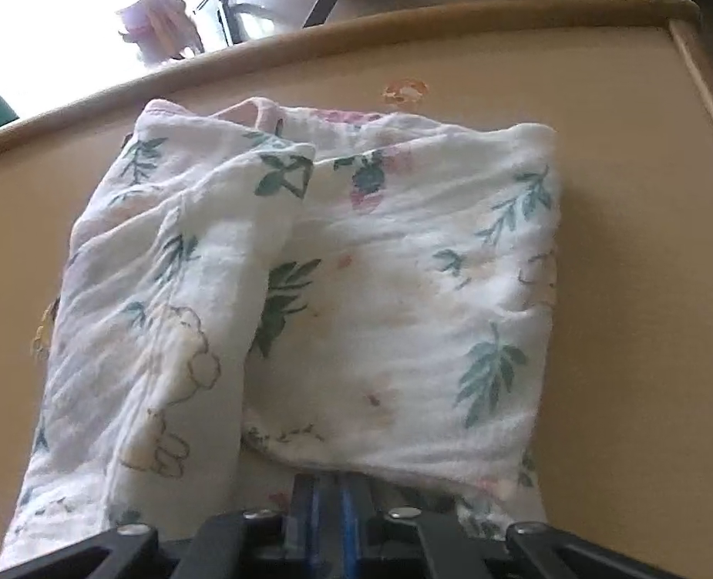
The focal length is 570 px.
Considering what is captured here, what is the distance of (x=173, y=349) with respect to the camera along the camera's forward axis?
154mm

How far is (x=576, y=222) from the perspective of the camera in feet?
0.630

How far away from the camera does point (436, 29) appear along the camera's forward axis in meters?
0.246

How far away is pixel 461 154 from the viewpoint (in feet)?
0.635

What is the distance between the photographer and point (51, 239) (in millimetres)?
251

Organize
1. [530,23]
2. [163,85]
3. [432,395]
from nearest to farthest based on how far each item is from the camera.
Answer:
[432,395]
[530,23]
[163,85]

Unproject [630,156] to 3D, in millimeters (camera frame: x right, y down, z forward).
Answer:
(105, -53, 199)

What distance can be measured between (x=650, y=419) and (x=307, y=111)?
17.5 centimetres

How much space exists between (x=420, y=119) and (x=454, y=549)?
174mm

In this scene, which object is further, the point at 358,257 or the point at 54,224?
the point at 54,224

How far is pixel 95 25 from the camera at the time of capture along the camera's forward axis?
125.7cm

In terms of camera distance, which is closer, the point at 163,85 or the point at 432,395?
the point at 432,395

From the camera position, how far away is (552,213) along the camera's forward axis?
178 mm

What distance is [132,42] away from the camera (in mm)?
1151

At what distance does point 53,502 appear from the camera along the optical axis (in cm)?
15.3

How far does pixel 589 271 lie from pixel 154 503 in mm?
154

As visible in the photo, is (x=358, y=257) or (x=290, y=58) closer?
(x=358, y=257)

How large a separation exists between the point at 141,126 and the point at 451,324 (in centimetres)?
14.9

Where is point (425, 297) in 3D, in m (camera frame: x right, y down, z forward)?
(0.021, 0.002, 0.178)

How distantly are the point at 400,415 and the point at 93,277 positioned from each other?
112 mm

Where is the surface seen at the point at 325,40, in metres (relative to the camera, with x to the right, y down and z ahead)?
(-0.014, -0.119, 0.255)

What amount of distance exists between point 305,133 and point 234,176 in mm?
53

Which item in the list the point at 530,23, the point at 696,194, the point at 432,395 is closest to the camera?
the point at 432,395
